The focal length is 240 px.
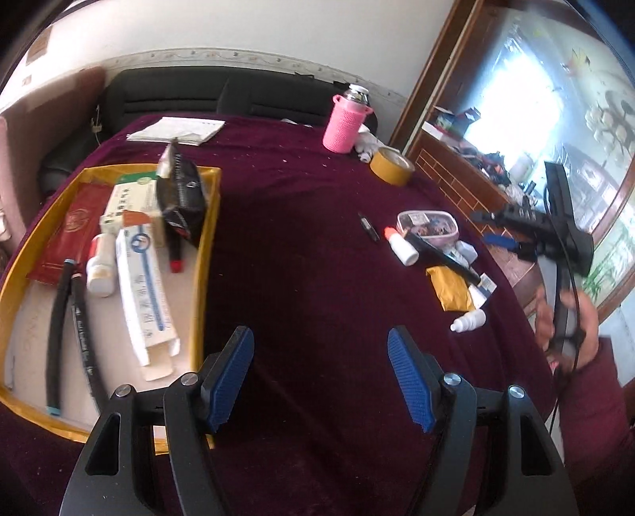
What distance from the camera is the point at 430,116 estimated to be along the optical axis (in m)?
1.180

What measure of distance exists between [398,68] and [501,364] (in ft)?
6.498

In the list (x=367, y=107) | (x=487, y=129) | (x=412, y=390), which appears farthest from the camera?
(x=487, y=129)

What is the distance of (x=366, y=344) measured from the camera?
9.02 inches

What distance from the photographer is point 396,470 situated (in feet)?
0.481

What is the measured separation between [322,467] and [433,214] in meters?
0.380

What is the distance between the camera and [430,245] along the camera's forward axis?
1.061 feet

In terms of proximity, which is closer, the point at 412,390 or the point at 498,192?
the point at 412,390

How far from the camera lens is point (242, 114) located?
1.148m

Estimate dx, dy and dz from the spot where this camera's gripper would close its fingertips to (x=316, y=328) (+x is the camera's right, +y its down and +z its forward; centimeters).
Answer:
(-0.1, 2.2, 9.5)

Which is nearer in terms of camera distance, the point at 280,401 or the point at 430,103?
the point at 280,401

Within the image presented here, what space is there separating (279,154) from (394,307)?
1.226ft

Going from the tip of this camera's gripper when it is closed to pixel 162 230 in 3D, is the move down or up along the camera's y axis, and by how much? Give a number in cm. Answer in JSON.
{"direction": "up", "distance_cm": 7.3}

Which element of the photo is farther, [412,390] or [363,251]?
[363,251]

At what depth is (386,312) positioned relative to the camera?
10.46 inches

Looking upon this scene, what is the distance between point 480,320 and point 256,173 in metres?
0.412

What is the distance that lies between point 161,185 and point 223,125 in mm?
409

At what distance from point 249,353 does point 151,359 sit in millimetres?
108

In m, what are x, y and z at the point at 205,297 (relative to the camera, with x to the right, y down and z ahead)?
(-0.103, 0.027, 0.207)

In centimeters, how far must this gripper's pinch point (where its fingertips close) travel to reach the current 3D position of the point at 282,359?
8.1

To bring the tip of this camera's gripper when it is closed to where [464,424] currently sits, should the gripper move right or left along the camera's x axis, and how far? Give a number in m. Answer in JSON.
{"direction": "right", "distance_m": 0.042}

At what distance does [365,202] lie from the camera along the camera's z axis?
0.428 metres

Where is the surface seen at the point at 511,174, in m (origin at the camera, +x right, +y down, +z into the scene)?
(0.979, -0.478, 0.878)

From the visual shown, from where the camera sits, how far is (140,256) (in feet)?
0.542

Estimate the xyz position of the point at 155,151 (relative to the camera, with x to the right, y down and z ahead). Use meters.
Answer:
(-0.309, -0.223, 0.348)

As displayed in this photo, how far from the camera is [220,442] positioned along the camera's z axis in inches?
5.14

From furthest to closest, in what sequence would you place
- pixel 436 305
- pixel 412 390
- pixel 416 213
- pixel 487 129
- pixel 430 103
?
pixel 430 103 > pixel 487 129 > pixel 416 213 > pixel 436 305 > pixel 412 390
